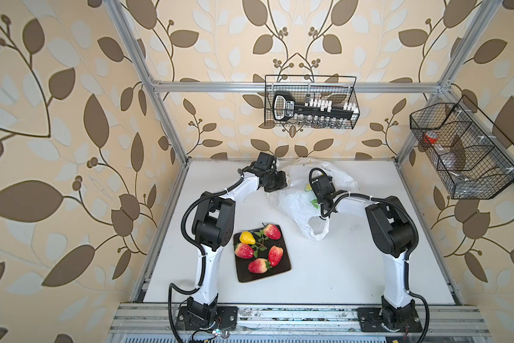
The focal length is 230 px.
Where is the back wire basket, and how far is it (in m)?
(286, 106), 0.856 m
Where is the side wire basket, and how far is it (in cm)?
(474, 160), 73.9 cm
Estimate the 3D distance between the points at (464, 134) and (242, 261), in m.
0.920
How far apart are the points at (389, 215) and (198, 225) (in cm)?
51.1
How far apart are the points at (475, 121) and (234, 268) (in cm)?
100.2
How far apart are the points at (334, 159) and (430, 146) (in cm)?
47.6
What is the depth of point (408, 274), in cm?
59.3
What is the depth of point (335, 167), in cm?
99.6
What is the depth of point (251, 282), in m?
0.821
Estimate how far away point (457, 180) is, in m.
0.728
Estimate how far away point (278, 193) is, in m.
0.926
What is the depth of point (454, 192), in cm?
67.4
